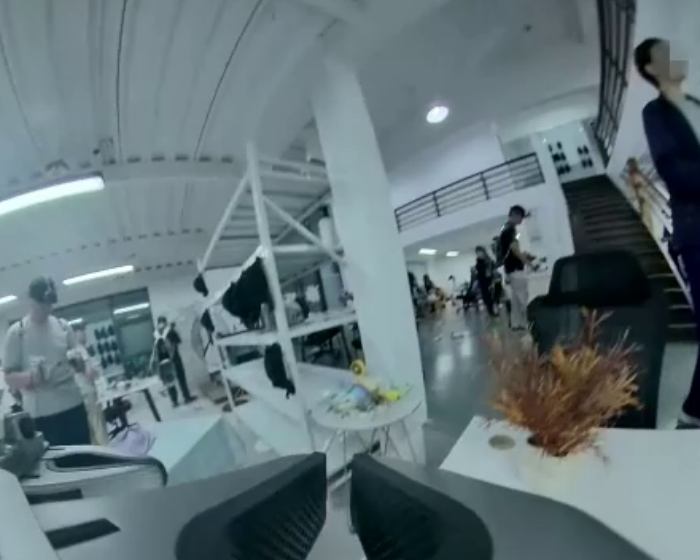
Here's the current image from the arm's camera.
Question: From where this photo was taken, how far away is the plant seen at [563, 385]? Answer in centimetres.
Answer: 21.6

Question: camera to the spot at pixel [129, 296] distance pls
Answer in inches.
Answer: 144.3

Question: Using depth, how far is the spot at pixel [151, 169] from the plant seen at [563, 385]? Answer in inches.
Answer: 113.9

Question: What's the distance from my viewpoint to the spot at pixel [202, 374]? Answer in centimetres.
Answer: 416.2

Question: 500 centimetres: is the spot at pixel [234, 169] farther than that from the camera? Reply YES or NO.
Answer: NO

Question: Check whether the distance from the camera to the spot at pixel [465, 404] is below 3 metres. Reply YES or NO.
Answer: YES

